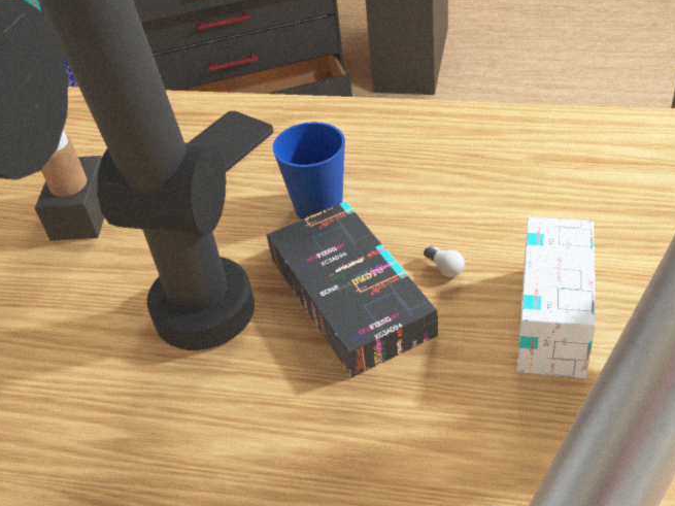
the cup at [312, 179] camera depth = 0.853 meters
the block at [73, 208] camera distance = 0.895 meters
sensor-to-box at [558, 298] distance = 0.702 meters
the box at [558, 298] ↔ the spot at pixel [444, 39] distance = 2.134 meters
